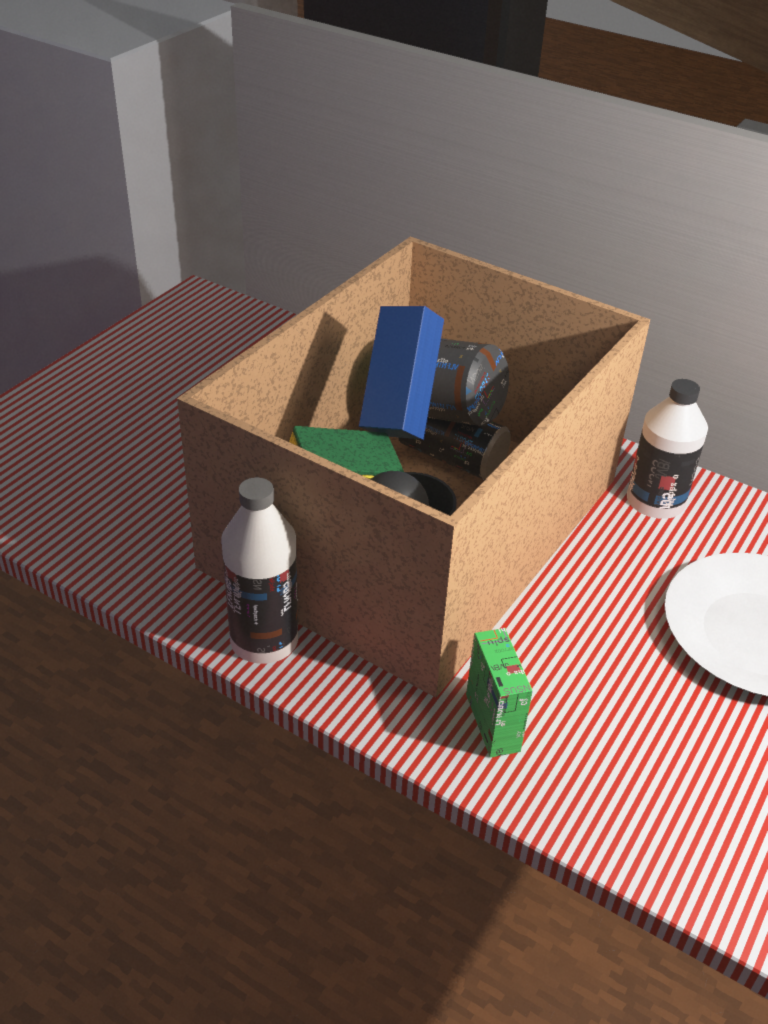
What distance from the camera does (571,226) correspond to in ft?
4.560

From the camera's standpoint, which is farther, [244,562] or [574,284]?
[574,284]

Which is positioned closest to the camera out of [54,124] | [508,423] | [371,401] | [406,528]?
[406,528]

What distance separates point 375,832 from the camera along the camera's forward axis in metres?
1.937

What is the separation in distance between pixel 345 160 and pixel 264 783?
3.639 feet

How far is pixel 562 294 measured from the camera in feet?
3.887

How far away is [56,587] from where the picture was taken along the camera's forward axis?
1139mm

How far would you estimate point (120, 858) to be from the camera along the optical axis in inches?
74.08

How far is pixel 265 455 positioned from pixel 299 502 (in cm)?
5.3

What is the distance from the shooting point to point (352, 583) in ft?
3.340

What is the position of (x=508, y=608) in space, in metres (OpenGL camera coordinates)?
(0.128, -0.100, -1.131)

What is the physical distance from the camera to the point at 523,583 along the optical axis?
3.745ft

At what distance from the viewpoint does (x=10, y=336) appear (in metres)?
2.150

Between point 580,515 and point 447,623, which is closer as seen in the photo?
point 447,623

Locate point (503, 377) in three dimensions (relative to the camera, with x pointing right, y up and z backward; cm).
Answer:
(13.2, 14.9, -121.1)

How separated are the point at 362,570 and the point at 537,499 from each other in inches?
7.58

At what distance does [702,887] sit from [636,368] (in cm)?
54.2
